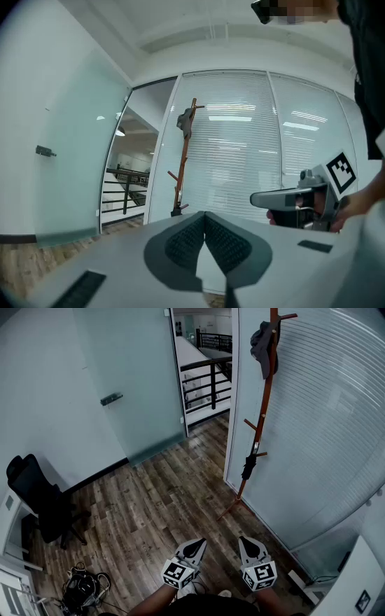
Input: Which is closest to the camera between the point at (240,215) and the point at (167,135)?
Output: Should be the point at (240,215).
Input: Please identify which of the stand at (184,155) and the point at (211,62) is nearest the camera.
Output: The stand at (184,155) is closer to the camera.
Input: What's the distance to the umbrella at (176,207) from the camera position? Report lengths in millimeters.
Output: Maybe 636 millimetres.
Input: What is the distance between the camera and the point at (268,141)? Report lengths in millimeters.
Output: Depth: 718 millimetres.
